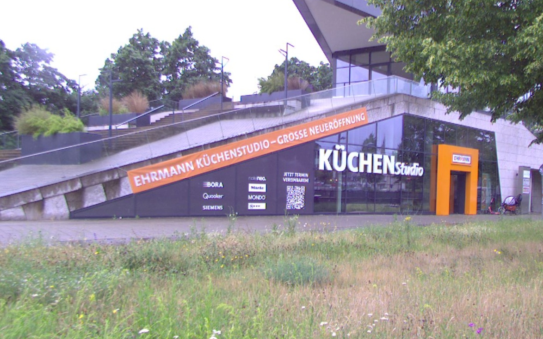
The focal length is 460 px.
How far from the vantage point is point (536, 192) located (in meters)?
37.3

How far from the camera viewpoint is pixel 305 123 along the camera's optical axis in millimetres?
20788

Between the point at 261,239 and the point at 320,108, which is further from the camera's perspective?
the point at 320,108

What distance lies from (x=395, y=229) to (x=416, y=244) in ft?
5.29

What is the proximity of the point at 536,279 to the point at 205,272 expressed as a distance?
4555 mm

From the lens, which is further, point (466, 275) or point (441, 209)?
point (441, 209)

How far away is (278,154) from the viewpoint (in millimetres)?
20043

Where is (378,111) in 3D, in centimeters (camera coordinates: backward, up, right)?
(-2329, 285, 550)

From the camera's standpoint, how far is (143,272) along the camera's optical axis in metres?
6.20

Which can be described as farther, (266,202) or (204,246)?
(266,202)

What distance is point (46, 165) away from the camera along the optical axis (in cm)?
1581

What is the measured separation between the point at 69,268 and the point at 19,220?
11.0 meters

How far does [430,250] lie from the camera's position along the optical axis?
924cm

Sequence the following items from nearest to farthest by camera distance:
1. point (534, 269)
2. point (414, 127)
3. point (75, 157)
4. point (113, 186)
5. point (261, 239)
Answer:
point (534, 269), point (261, 239), point (113, 186), point (75, 157), point (414, 127)

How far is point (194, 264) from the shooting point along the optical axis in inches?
267

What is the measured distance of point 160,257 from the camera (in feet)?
22.1

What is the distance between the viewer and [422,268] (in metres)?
7.31

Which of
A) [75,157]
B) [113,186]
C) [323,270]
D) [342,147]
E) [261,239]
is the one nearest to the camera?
[323,270]

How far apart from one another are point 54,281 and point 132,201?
1190cm

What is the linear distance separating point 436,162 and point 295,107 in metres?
9.25

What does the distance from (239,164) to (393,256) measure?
38.0 feet

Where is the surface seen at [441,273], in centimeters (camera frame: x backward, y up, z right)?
(-605, -136, 234)

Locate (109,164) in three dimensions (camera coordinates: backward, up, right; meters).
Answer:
(-16.72, 0.14, -5.63)
